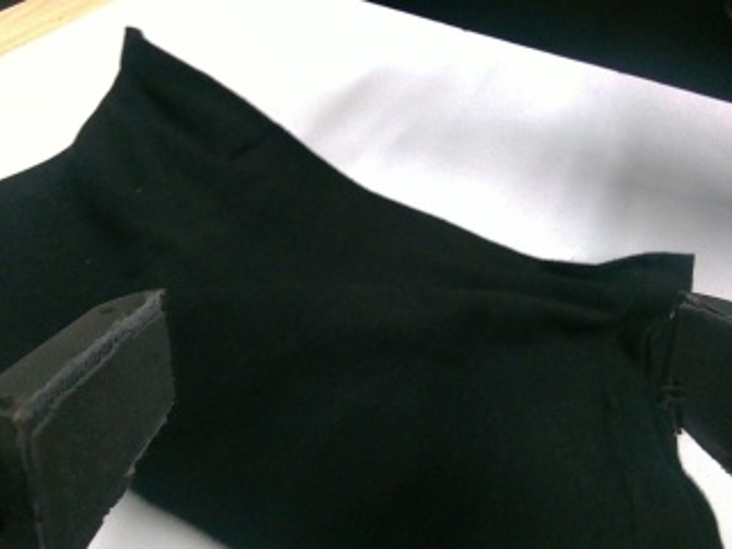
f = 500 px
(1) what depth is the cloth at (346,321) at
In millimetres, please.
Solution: 213 millimetres
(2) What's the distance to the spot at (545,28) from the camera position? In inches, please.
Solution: 15.6 inches
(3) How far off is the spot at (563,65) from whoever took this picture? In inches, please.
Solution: 14.7 inches
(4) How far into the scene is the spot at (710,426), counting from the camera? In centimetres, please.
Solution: 7.8 centimetres
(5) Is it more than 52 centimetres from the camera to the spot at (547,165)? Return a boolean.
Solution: False
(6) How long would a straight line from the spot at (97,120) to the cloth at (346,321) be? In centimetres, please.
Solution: 15.9 centimetres
